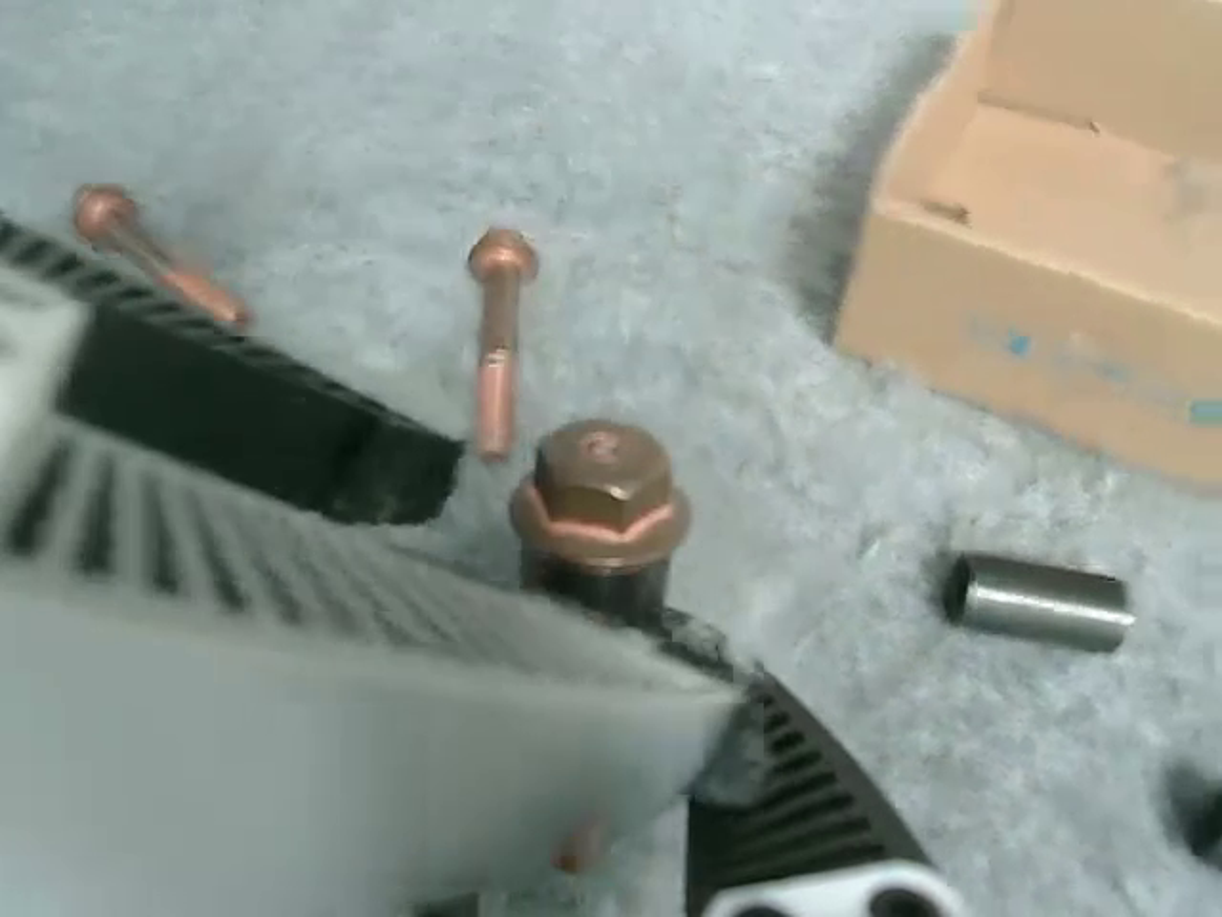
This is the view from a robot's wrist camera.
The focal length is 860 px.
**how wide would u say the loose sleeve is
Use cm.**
1.7 centimeters

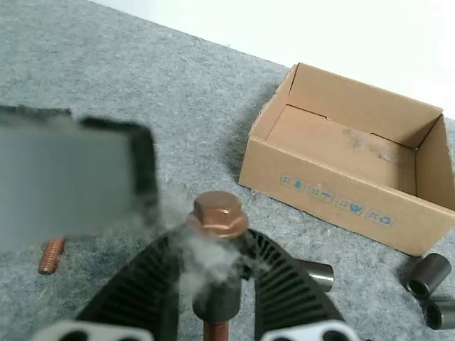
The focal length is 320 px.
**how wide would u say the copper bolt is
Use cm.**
1.4 centimeters

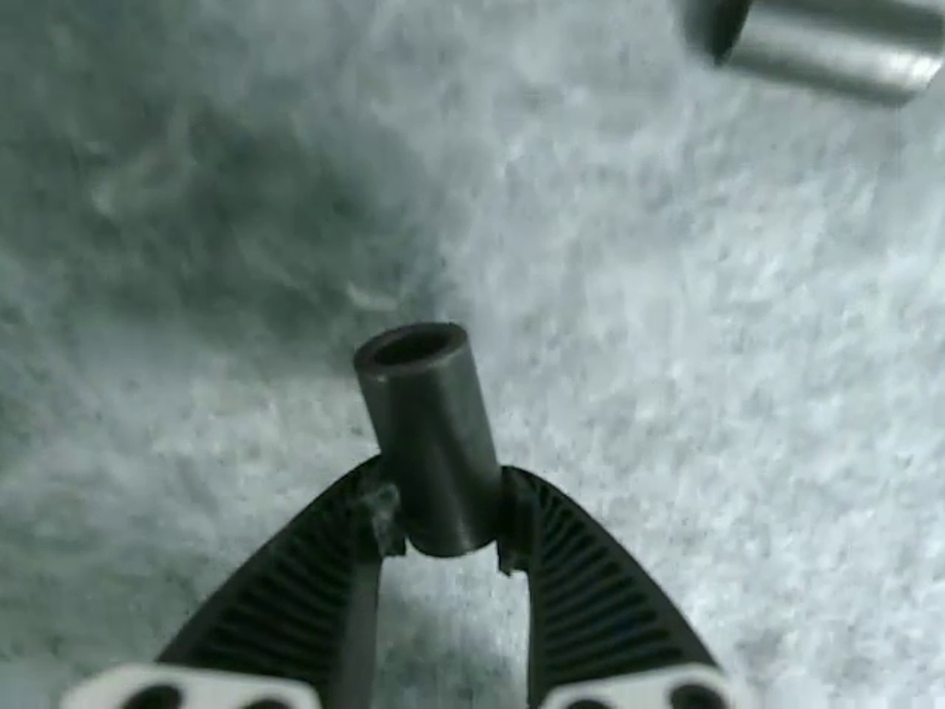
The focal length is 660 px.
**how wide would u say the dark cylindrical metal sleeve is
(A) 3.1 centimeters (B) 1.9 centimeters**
B

